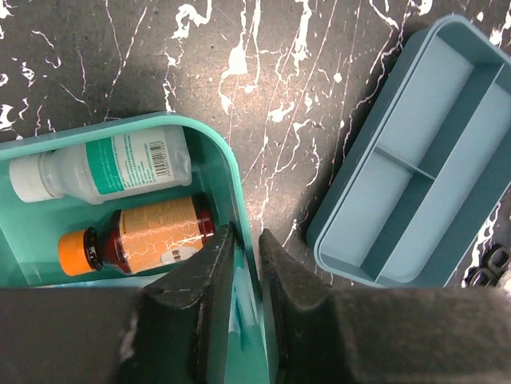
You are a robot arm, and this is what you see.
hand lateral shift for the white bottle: 6 cm left
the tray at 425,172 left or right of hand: right
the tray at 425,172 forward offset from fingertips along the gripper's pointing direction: 10 cm
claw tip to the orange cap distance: 12 cm
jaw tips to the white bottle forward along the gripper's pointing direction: 5 cm
